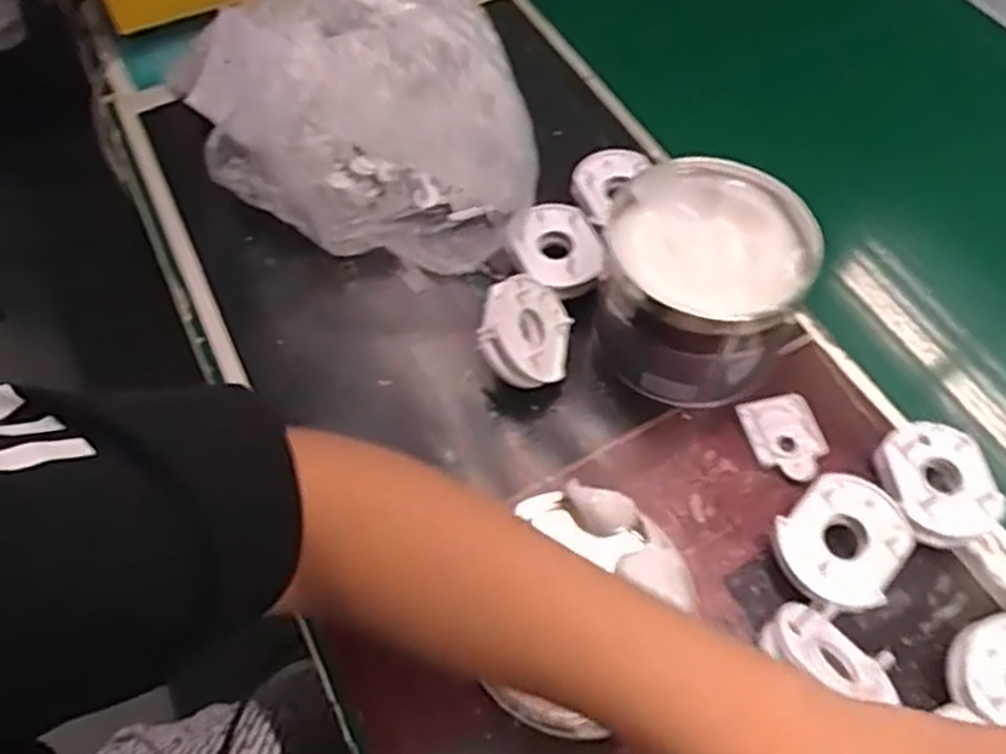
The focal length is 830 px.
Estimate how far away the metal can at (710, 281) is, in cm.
54.4
